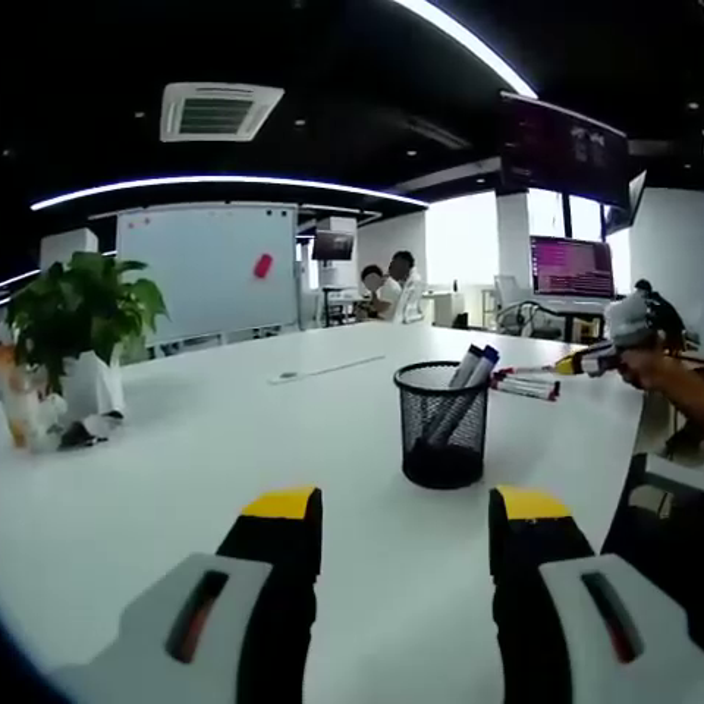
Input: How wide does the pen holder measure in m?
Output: ~0.074 metres.
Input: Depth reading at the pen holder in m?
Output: ~0.248 metres.
